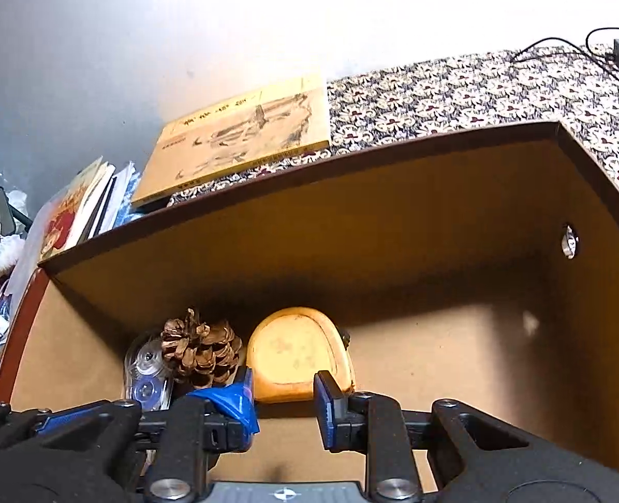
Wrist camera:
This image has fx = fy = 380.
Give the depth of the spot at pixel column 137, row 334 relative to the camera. 265 millimetres
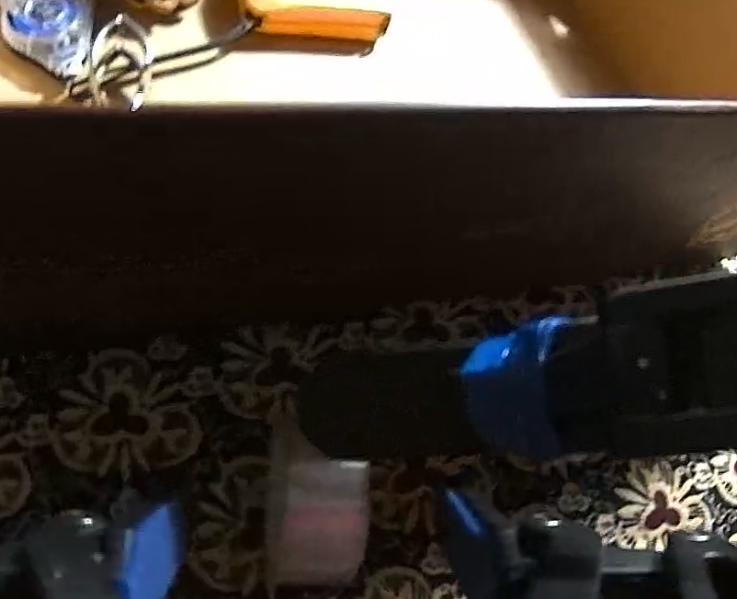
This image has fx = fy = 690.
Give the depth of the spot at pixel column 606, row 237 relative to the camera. 203 millimetres
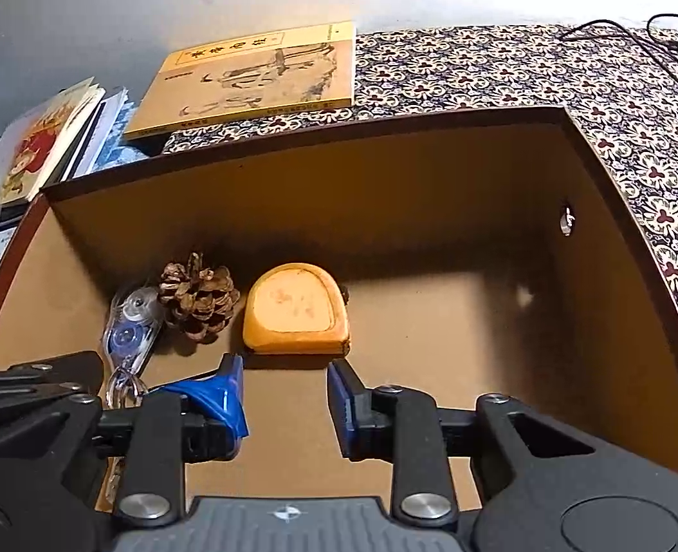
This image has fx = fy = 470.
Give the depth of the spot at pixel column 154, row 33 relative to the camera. 528 millimetres
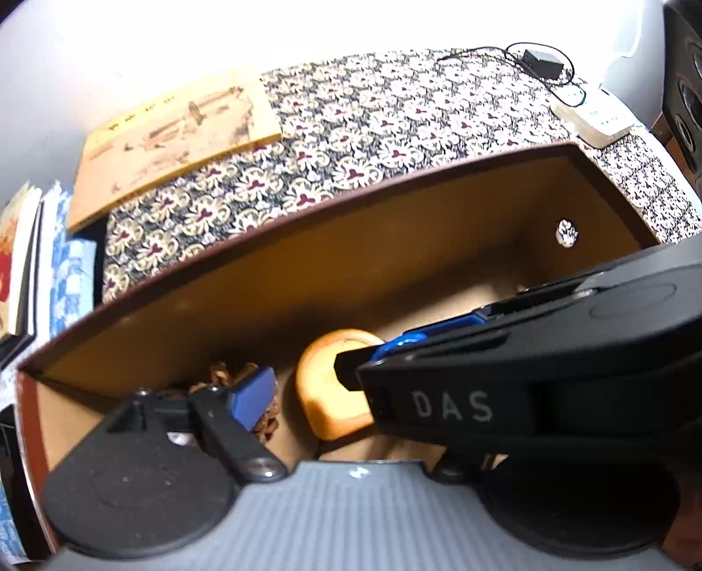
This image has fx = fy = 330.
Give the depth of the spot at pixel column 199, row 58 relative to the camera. 289 millimetres
